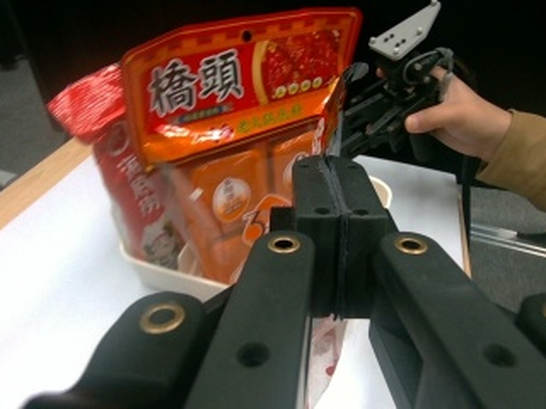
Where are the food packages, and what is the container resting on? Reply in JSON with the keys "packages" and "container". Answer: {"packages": "in the container", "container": "on the white surface"}
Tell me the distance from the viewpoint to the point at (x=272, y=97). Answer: 11.2 in
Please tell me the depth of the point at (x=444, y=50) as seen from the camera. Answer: 14.3 in
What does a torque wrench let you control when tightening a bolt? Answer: The amount of torque applied
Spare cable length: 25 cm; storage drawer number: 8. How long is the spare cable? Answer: The spare cable is 25 cm long.
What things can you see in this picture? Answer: There are red and orange food packages in a pale container on a white surface, black gripper parts, and a hand at another gripper-like device.
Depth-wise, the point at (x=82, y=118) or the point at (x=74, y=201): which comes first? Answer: the point at (x=82, y=118)
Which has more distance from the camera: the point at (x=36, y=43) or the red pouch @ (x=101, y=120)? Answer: the point at (x=36, y=43)
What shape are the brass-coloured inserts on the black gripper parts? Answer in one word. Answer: Round
